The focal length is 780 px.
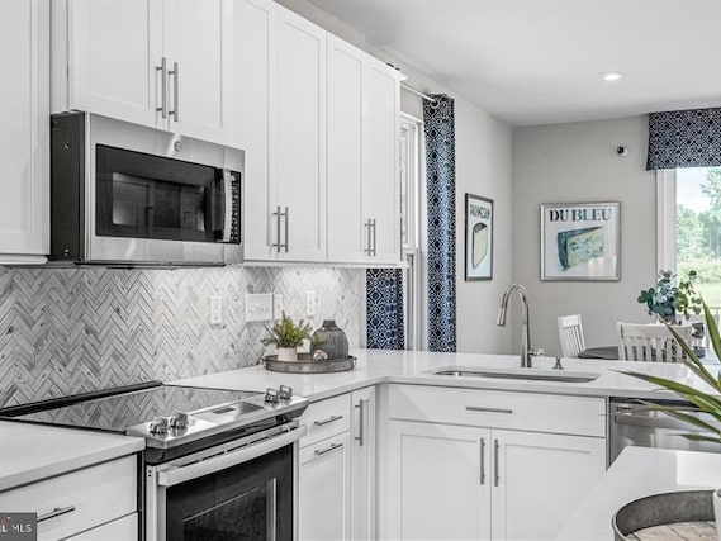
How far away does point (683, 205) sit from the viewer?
657cm

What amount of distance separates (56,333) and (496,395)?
1624 millimetres

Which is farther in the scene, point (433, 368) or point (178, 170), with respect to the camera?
point (433, 368)

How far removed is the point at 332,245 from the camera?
11.1 feet

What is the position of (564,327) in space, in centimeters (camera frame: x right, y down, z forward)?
(149, 42, 571)

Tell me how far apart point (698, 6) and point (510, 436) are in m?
2.49

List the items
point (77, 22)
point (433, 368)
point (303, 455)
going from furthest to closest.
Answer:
point (433, 368), point (303, 455), point (77, 22)

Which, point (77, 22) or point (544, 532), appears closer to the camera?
point (77, 22)

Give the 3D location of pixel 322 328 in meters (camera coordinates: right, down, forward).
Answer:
(-0.16, 0.25, 3.34)

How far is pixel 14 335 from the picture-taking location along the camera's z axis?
229cm

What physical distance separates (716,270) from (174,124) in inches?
212

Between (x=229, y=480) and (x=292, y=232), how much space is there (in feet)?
3.86

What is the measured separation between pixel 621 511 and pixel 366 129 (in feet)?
8.77

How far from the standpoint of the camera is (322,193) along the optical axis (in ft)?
10.9

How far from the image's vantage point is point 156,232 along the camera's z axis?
2.25m

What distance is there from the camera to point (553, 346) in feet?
22.7

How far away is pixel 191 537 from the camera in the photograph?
2034 mm

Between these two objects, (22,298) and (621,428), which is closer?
(22,298)

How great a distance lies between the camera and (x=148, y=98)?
7.49ft

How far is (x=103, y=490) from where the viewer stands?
1814 millimetres

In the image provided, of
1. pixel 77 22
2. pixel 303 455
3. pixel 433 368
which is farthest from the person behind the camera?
pixel 433 368

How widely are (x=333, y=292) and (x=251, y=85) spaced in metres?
1.43

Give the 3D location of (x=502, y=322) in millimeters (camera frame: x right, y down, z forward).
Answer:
(605, 221, 3323)
